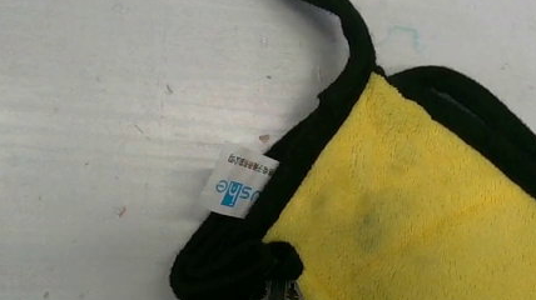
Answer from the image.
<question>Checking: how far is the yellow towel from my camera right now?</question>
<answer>16.9 cm</answer>
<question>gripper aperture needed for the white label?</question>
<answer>1.5 cm</answer>
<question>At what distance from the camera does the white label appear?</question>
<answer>14.7 cm</answer>
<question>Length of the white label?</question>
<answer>2.1 cm</answer>
